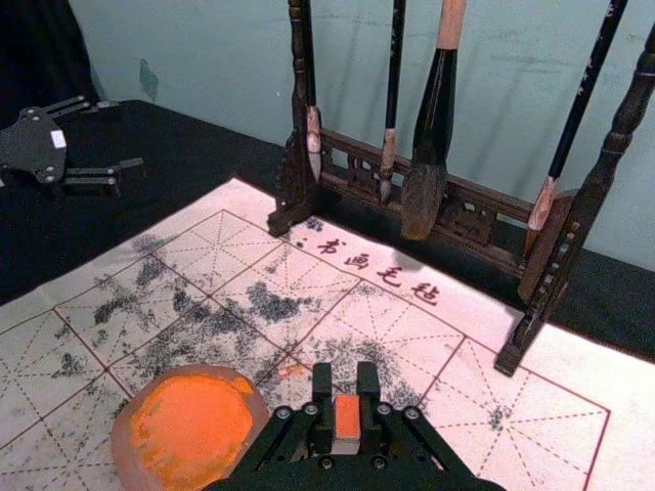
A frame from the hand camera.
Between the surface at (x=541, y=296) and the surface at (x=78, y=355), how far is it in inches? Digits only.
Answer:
13.6
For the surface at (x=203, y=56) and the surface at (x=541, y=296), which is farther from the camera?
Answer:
surface at (x=203, y=56)
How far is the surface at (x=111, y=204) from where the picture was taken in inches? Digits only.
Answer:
19.2
